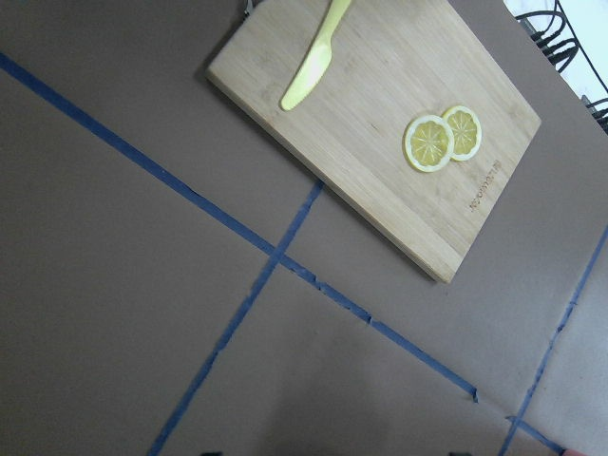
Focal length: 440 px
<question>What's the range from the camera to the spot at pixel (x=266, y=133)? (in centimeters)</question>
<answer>41.4</answer>
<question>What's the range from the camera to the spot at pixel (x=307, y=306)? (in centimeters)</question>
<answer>43.9</answer>
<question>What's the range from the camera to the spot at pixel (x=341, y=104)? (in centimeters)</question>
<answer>42.6</answer>
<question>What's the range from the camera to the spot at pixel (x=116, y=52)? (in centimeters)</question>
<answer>35.9</answer>
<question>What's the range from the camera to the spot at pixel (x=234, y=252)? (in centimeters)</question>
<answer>40.7</answer>
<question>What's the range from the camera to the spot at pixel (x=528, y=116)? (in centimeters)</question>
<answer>52.8</answer>
